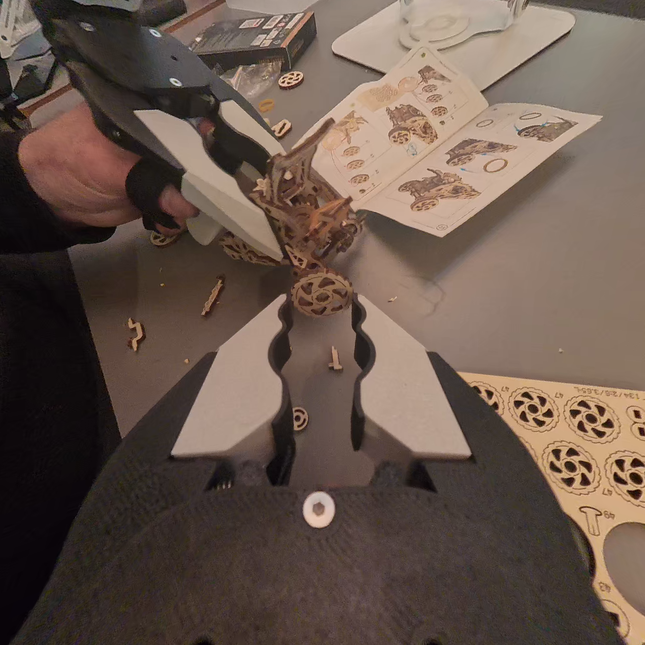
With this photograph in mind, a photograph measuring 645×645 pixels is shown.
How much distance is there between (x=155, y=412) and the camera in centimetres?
7.1

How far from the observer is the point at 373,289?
19.1 centimetres

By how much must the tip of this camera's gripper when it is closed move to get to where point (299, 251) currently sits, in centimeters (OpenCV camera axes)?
(-1.4, -2.8, 0.9)

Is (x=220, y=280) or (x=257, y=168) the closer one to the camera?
(x=257, y=168)

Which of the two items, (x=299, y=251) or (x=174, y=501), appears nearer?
(x=174, y=501)

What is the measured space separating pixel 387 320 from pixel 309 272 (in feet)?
0.15

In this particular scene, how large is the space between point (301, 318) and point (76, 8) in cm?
20.3

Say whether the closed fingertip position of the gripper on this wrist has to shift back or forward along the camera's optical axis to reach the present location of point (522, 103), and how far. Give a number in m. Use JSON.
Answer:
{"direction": "forward", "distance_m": 0.088}

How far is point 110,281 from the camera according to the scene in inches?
9.81

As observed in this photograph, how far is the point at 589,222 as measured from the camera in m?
0.18

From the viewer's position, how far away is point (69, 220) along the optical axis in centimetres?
21.1

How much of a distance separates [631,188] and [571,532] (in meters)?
0.25

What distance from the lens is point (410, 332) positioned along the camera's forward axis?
0.17m

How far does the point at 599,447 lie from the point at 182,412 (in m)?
0.18

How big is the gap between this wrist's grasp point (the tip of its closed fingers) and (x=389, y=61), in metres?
0.33

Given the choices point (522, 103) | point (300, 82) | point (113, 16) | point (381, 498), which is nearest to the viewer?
point (381, 498)

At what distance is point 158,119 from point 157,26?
2.109 ft

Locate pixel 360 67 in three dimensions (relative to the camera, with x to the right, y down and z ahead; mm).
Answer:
(46, -303, 322)

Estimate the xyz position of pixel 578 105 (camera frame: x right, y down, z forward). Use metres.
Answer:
(0.214, -0.181, 0.226)

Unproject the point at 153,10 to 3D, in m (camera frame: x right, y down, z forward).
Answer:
(-0.315, -0.580, 0.504)

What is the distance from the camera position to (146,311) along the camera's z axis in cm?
22.5

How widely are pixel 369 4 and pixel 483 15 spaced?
18.4cm

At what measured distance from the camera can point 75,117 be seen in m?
0.17

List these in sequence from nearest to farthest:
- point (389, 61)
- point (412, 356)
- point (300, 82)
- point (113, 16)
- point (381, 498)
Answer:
point (381, 498) → point (412, 356) → point (113, 16) → point (389, 61) → point (300, 82)

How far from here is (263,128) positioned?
0.621ft

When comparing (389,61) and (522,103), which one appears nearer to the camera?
(522,103)

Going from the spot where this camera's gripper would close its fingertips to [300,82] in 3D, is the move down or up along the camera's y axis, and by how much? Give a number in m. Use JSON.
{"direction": "up", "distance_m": 0.278}
